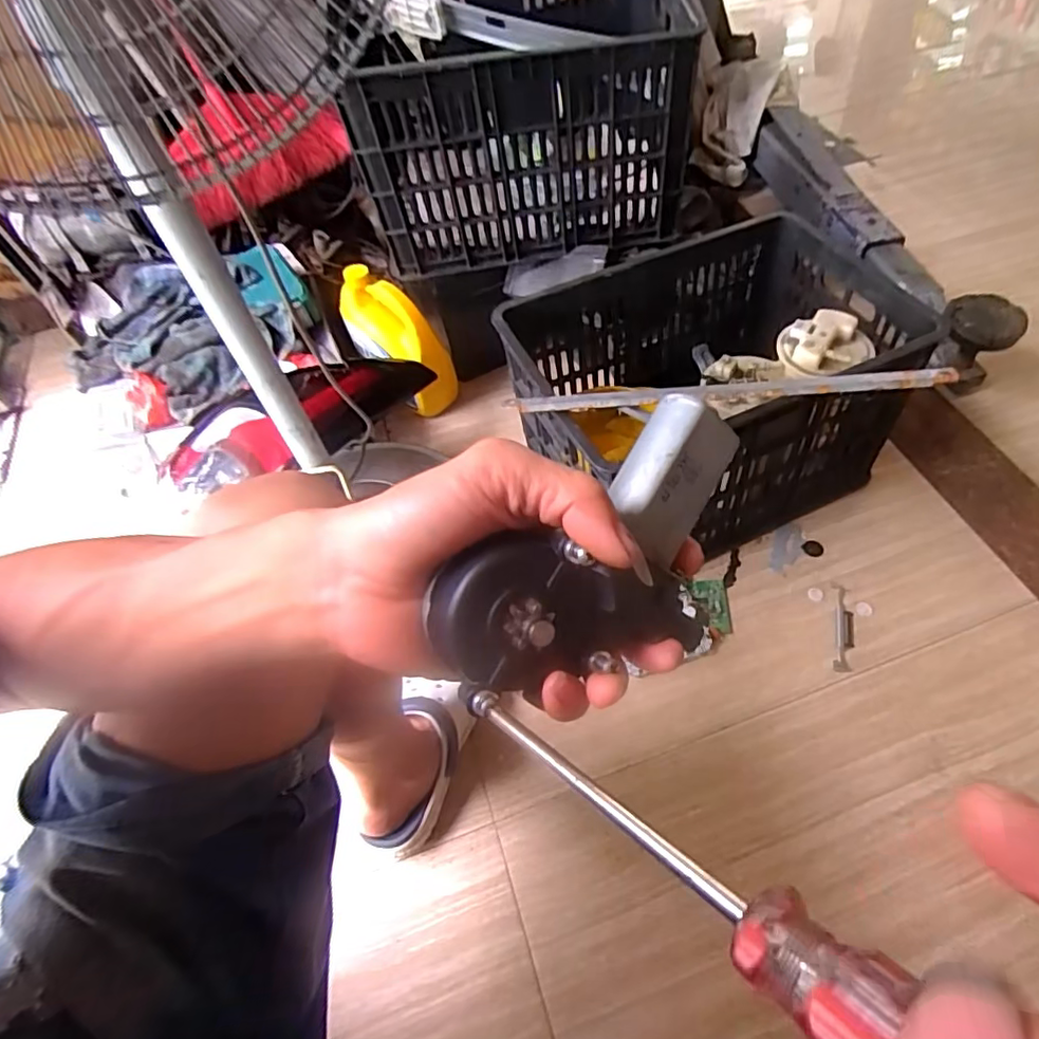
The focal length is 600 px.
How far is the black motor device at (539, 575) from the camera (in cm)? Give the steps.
Edge pixels: (440, 666), (738, 441)
Physical size ~ 15.2 cm
Size in the image = sqrt((738 - 440)**2 + (666 - 441)**2) = 373 px
Depth = focal length * physical size / size in the image = 600 * 15.2 / 373 = 24.5 cm
